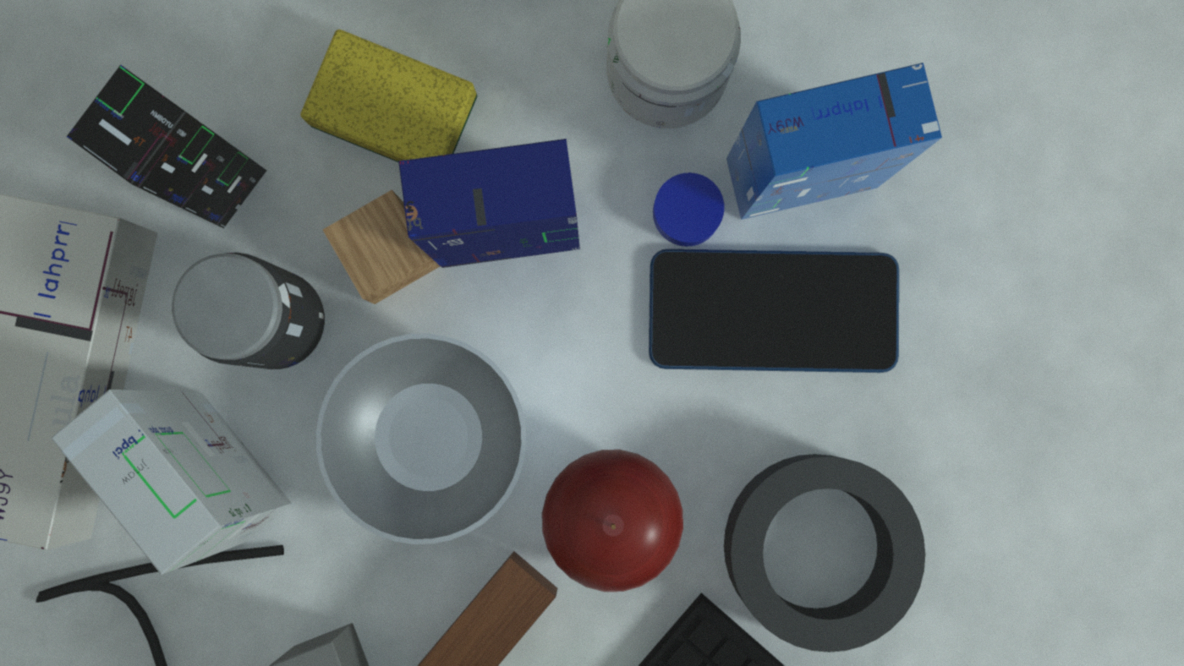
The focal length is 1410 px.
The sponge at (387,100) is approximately 6.2 centimeters in width.
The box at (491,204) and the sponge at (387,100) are 17.2 centimeters apart.
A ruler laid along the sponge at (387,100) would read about 9.5 centimeters.
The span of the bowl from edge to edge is 12.4 centimeters.
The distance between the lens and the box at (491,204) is 71.9 centimeters.
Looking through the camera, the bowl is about 87.1 centimeters away.
